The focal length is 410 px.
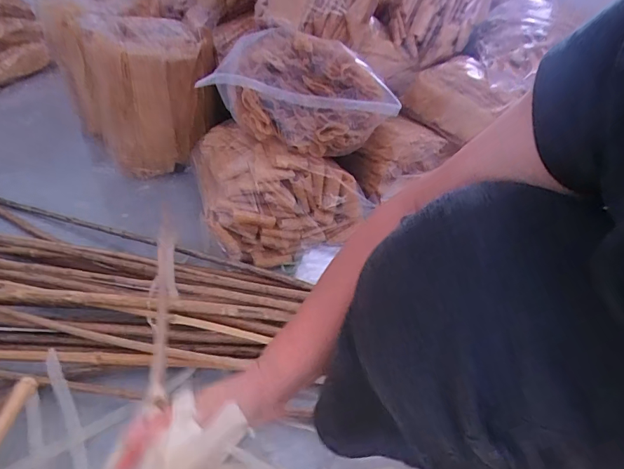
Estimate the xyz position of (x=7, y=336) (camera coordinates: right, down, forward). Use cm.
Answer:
(-50.9, 17.0, 67.7)

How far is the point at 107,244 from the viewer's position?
36.25 inches

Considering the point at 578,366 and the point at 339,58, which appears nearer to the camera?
the point at 578,366

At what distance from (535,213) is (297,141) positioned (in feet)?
2.209

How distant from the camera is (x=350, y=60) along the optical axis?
0.809 metres

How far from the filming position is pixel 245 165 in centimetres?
81.1

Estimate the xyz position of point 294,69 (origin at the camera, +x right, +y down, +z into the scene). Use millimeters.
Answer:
(-37, -342, 844)

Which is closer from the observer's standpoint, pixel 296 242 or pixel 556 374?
pixel 556 374

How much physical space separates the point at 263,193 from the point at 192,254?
189mm

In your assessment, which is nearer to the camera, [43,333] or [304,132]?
[43,333]

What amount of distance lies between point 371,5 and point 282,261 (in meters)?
0.691

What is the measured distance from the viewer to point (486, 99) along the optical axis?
937 mm

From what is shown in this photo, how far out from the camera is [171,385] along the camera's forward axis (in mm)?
637

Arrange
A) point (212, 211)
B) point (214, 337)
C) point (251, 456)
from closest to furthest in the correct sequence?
point (251, 456) < point (214, 337) < point (212, 211)

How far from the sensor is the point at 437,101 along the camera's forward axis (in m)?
1.026

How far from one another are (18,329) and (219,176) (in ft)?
1.431

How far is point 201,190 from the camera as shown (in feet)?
3.117

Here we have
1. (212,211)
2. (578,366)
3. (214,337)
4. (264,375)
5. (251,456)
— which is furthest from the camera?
(212,211)

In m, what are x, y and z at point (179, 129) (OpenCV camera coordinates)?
(-0.371, -0.294, 1.137)

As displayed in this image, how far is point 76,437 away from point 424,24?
118.0cm

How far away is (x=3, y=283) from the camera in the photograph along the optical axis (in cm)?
72.1

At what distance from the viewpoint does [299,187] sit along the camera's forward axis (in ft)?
2.653

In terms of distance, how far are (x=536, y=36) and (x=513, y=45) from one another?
0.054 meters
